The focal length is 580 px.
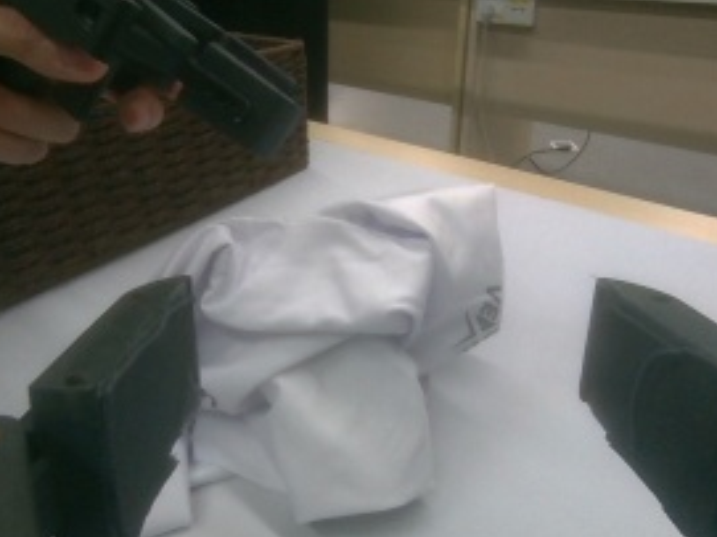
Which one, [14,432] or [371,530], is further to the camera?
[371,530]

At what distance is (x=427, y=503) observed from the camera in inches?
9.92

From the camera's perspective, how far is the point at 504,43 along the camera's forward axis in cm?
162.7

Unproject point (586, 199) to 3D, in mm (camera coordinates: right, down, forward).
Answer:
(219, -66, 564)

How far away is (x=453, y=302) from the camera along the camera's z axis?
245 mm

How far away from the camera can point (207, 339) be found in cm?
24.4

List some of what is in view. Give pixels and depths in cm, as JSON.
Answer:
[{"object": "cloth", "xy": [347, 313], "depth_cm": 22.4}]

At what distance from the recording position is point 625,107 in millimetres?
1549

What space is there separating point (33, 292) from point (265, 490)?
0.232 meters

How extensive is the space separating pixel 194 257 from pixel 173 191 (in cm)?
22.9

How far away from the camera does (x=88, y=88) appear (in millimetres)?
228

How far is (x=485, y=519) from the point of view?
0.805ft

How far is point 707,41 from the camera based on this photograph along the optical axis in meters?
1.383

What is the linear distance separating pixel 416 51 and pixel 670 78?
2.295 feet

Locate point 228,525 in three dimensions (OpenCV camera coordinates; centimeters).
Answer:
(-5.5, 10.9, 24.2)

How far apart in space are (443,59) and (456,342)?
64.12 inches

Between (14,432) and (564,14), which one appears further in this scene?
(564,14)

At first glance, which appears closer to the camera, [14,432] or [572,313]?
[14,432]
